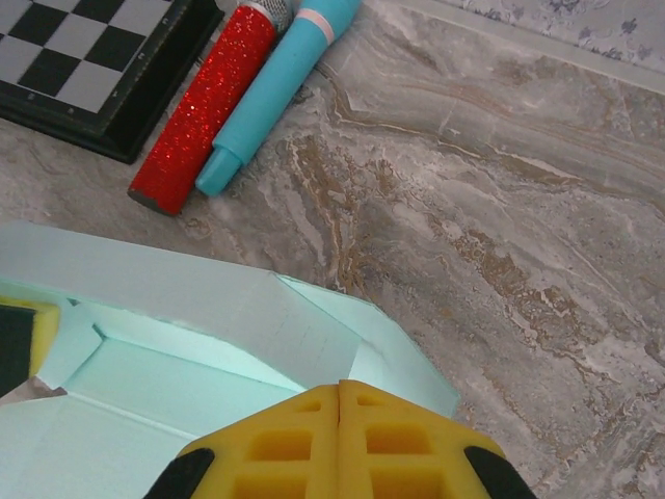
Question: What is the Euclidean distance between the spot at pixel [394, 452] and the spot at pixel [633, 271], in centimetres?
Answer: Around 30.9 cm.

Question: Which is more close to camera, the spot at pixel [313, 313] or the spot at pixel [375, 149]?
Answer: The spot at pixel [313, 313].

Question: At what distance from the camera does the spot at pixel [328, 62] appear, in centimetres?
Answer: Around 37.0 cm.

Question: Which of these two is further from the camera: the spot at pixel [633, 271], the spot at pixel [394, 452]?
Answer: The spot at pixel [633, 271].

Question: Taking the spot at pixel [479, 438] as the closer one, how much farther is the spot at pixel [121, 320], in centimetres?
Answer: Around 17.7 cm.

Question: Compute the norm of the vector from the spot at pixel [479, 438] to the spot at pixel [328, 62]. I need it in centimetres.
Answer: Around 36.6 cm.

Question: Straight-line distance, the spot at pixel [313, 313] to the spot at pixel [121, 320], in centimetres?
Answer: Around 15.3 cm.

